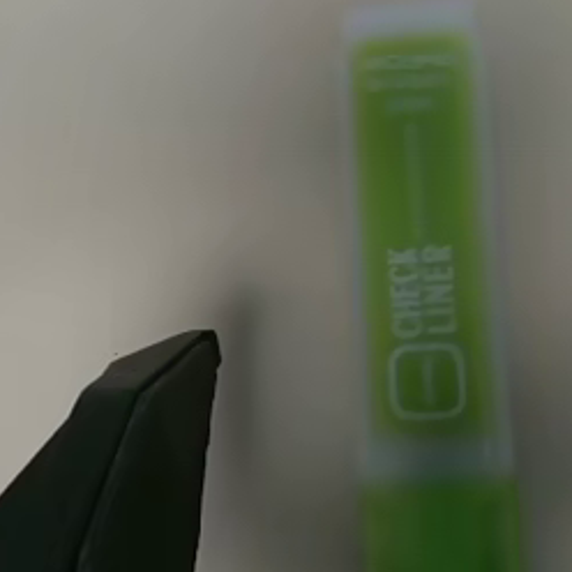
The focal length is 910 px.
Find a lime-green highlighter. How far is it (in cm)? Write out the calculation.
Location: (441, 508)
Endpoints: (359, 357), (502, 346)
Apparent size = sqrt((502 - 359)**2 + (357 - 346)**2) = 143 px
Actual size ~ 2.3 cm
Depth = focal length * actual size / apparent size = 910 * 2.3 / 143 = 14.6 cm
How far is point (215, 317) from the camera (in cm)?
15.4
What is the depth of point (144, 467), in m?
0.09
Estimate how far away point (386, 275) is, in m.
0.14
